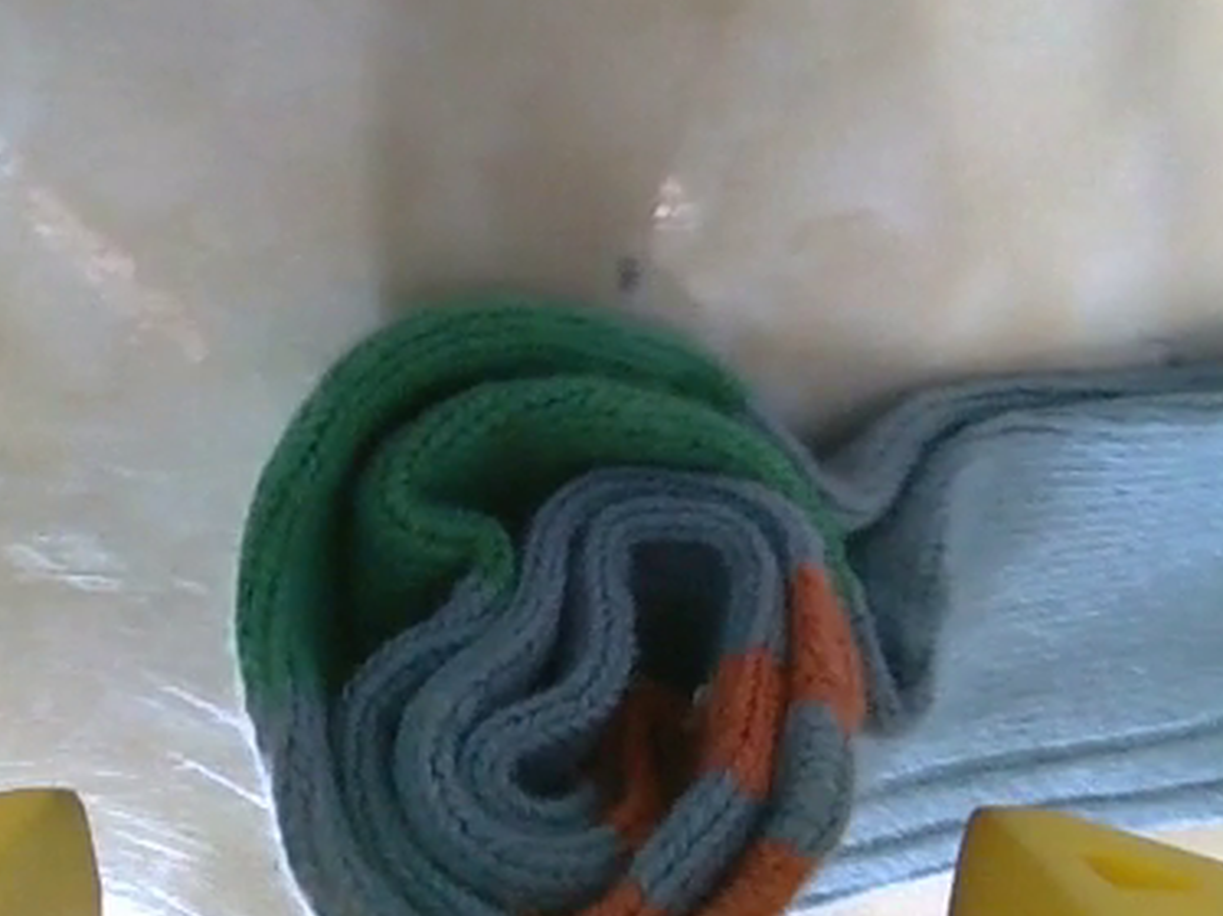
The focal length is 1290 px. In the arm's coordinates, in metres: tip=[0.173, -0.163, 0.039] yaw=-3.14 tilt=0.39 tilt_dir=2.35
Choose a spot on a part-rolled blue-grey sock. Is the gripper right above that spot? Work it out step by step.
Part-rolled blue-grey sock: pixel (570, 780)
Where the gripper would land: (432, 564)
Offset right in the image ≈ 0.003 m
Offset up in the image ≈ 0.008 m (measured in the arm's xy plane; from this camera angle, the point appears below the landing spot)
Image right, in the arm's axes = (cos(yaw), sin(yaw)) = (cos(-3.14), sin(-3.14)) = (-1.000, -0.002)
Image up, in the arm's axes = (-sin(yaw), cos(yaw)) = (0.002, -1.000)
Move = offset right × image right + offset up × image up = 0.003 × (-1.000, -0.002) + 0.008 × (0.002, -1.000) = (-0.003, -0.008) m
New position = tip + move = (0.173, -0.163) + (-0.003, -0.008) = (0.170, -0.171) m
Distance to move = √((-0.003)² + (-0.008)²) = 0.009 m
Lined up (within 0.02 m)? 0.009 < 0.02, so yes
